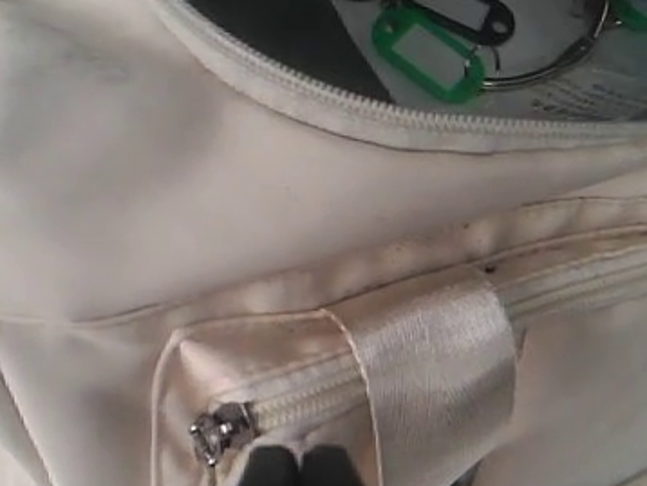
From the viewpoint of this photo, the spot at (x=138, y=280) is 18.3 centimetres away.
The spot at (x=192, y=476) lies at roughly 22.2 centimetres from the camera.
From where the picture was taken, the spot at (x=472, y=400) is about 20.2 centimetres away.
